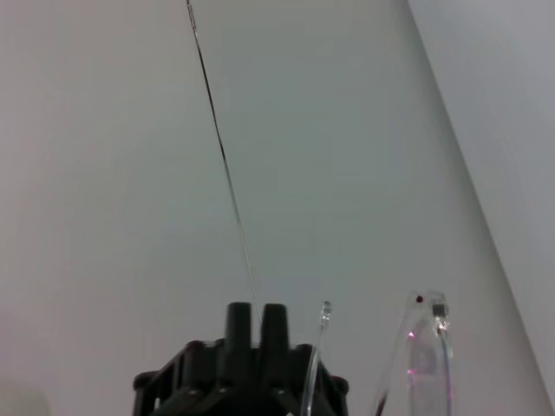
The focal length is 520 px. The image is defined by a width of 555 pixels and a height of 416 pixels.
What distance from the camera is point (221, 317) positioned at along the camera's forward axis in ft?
2.398

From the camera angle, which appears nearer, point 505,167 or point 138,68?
point 505,167

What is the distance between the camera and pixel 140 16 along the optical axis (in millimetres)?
818

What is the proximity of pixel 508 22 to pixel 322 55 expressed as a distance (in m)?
0.303

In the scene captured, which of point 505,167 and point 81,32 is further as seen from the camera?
point 81,32

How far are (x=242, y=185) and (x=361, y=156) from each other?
0.184m

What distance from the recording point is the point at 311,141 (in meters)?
0.790

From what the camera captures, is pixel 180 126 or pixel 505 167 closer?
pixel 505 167

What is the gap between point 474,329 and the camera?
745 millimetres

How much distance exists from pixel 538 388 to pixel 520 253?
209mm

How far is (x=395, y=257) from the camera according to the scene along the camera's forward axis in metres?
0.761

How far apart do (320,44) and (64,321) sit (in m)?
0.553

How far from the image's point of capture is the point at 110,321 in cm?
72.4

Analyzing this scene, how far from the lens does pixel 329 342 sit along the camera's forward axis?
732mm

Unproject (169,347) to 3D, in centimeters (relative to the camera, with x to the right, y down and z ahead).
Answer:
(-15.5, 18.8, 72.0)

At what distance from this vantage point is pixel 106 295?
73.2 cm

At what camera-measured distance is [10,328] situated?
717mm

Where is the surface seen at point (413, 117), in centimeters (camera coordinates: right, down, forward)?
(19.8, -14.0, 80.5)

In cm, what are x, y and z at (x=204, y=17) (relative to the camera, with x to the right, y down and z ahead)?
(-12.3, -29.8, 82.3)

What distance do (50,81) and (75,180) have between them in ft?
0.522

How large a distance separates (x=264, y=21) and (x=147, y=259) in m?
0.409
